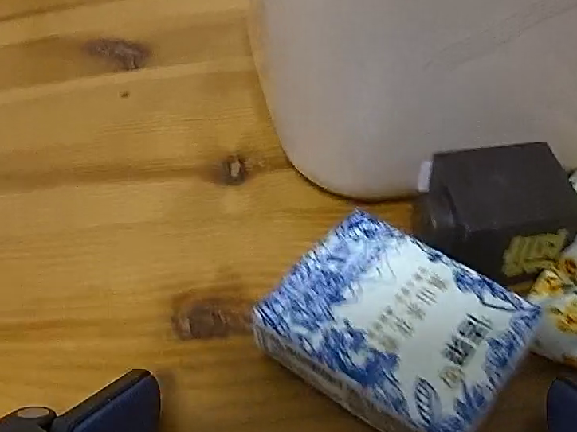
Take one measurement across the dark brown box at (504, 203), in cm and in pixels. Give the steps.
Actual size ≈ 4.8 cm
Opposite edges: (430, 162), (572, 241)
Apparent size = √((572 - 430)² + (241 - 162)²) = 162 px
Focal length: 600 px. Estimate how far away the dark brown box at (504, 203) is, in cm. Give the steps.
Depth = focal length × actual size / apparent size = 600 × 4.8 / 162 = 17.8 cm
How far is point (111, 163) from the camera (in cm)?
21.3
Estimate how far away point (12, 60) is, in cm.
26.2
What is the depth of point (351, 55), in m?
0.147
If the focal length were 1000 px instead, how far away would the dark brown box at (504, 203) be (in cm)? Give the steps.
Depth = focal length × actual size / apparent size = 1000 × 4.8 / 162 = 29.6 cm
